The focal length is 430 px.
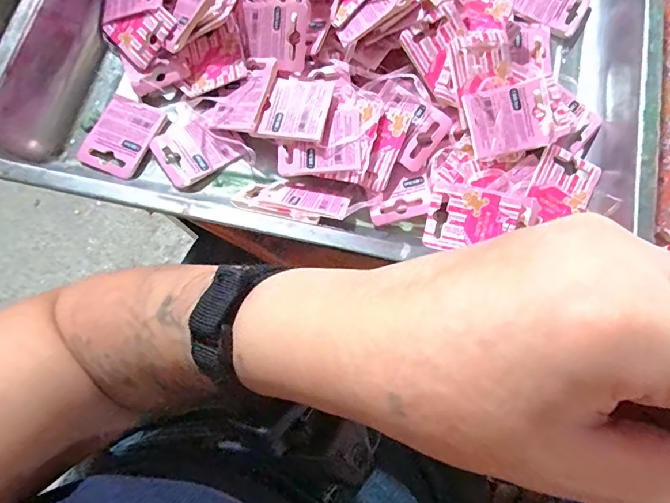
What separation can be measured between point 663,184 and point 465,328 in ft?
1.011

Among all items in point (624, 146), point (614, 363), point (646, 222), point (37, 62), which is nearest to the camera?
point (614, 363)

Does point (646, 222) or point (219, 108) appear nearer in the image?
point (646, 222)

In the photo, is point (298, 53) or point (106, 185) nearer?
point (106, 185)

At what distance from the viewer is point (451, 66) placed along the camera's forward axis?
0.978ft

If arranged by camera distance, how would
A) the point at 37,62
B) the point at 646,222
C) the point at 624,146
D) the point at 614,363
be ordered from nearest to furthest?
the point at 614,363, the point at 646,222, the point at 624,146, the point at 37,62

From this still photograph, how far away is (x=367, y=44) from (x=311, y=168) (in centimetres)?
9.9

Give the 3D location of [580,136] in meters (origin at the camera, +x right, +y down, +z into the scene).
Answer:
(0.183, -0.086, 0.313)

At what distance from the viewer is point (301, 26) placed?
12.27 inches

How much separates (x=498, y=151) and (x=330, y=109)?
121mm

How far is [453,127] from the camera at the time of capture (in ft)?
0.990

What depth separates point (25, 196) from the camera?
1122mm

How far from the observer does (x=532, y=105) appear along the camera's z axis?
0.294 metres

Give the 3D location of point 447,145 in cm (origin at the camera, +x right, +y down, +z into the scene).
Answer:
(8.0, -7.5, 30.2)

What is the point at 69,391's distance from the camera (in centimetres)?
21.4

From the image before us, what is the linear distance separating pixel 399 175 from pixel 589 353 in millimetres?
232

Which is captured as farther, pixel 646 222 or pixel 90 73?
pixel 90 73

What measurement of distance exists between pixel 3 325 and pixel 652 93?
41.6 centimetres

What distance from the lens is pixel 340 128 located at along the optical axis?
0.305 meters

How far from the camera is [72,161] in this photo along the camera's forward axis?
33.0cm

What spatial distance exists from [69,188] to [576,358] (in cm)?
29.6

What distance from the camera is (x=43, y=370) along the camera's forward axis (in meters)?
0.214

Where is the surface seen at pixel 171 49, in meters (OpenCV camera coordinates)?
(-0.120, -0.149, 0.330)
